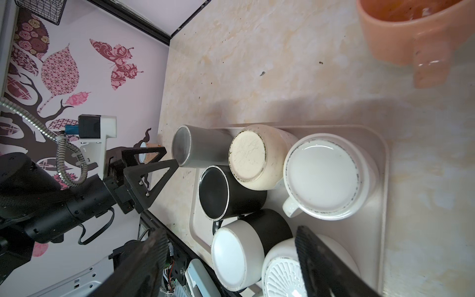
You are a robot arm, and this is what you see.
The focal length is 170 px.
Operator: Tap the white mug at x=330, y=170 on its right side, camera view. Does the white mug at x=330, y=170 end up closer or farther, relative to the orange mug at x=413, y=31?
Robot: farther
Operator: Would sliding the orange mug at x=413, y=31 rightward in the image start closing the horizontal gap to the white mug at x=330, y=170?
Robot: no
